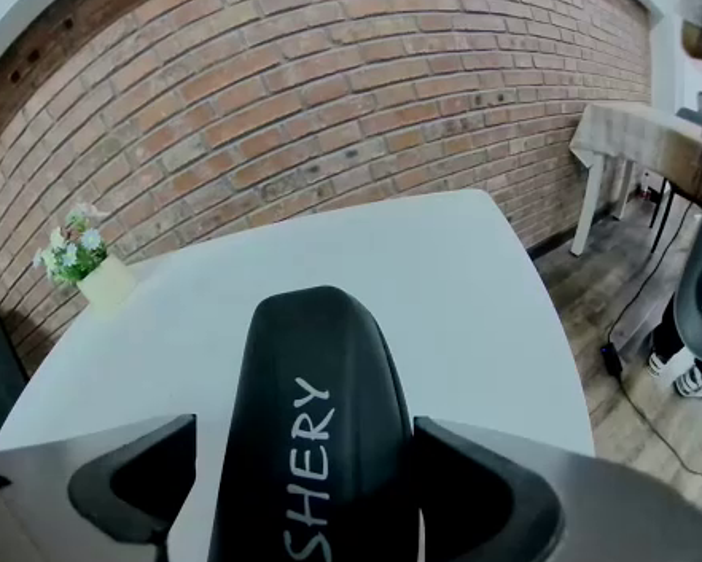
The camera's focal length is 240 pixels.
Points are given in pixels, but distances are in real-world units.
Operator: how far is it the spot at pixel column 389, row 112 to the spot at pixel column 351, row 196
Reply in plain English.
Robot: It's about 247 millimeters.
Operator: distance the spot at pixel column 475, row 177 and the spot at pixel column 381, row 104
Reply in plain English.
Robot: That's roughly 412 millimeters.
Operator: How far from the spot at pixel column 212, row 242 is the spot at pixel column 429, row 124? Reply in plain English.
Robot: About 652 millimeters.
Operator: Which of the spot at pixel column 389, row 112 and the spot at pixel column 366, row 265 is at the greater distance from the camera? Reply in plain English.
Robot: The spot at pixel column 389, row 112.
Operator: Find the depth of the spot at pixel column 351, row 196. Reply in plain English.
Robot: I'd say 672 millimeters.
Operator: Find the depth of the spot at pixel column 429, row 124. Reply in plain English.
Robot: Maybe 637 millimeters.
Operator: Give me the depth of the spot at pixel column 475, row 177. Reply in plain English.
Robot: About 786 millimeters.
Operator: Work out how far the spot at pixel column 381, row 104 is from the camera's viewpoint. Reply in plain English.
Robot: Estimated at 565 millimeters.
